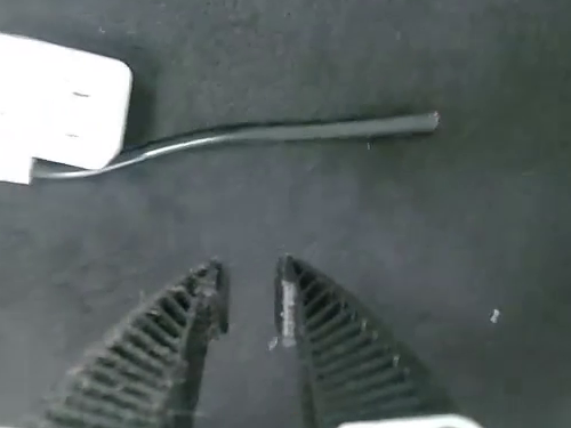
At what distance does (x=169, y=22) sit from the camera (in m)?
0.154

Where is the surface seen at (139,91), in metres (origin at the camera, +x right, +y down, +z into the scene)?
(-0.045, -0.038, 0.159)

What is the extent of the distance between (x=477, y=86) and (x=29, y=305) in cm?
16.8

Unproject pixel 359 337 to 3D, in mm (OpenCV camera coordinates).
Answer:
(14, 24, 102)

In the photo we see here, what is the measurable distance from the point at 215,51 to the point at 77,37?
42 mm

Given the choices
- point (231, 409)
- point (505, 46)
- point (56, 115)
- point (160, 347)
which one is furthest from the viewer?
point (231, 409)

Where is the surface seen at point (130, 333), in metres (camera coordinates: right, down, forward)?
(-0.031, 0.024, 0.102)

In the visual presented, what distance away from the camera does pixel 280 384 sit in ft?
0.647

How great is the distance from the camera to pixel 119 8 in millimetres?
151

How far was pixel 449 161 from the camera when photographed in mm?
173

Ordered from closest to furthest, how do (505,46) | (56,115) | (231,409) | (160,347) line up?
(160,347) → (56,115) → (505,46) → (231,409)

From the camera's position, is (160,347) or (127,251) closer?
(160,347)

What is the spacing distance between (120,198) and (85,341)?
0.057 meters

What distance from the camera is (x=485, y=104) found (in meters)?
0.168

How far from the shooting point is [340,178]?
173mm

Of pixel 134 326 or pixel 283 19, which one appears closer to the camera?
pixel 134 326

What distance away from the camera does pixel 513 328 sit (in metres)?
0.195

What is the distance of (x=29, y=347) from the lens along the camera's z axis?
7.32 inches

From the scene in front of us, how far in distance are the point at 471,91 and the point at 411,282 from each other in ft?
0.221

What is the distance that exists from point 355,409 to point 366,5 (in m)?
0.118

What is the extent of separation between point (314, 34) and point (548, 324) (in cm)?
13.4

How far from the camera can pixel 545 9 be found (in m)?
0.159

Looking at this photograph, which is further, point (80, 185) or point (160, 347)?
point (80, 185)
